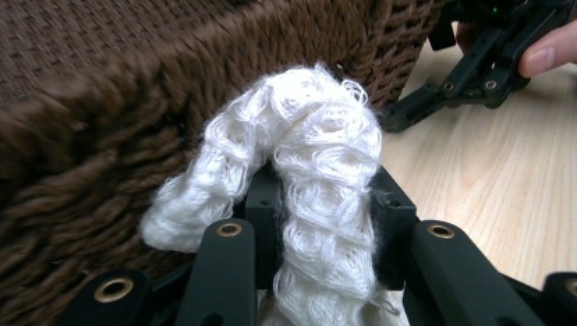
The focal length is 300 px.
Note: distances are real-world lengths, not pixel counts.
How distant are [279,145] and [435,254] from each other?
0.045 meters

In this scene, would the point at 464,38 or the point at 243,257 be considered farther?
the point at 464,38

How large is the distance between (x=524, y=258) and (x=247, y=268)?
7.29 inches

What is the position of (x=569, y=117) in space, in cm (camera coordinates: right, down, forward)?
(23.4, -3.8, 24.9)

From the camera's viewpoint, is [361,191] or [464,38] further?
[464,38]

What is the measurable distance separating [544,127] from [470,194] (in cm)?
10.9

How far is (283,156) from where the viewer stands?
3.22 inches

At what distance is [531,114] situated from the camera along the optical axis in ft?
0.813

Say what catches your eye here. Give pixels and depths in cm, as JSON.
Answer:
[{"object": "cloth", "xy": [322, 149], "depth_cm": 7.8}]

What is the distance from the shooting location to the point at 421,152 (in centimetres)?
21.3

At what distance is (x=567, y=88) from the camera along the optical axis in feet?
0.900

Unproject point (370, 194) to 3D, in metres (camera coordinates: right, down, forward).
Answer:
(0.022, 0.008, 0.080)

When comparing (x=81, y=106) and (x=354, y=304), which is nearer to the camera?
(x=81, y=106)

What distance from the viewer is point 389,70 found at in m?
0.173

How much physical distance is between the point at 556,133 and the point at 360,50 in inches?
8.45

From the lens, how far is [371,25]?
0.118m

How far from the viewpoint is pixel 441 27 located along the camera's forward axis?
0.737ft

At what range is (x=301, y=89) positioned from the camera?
0.079 m
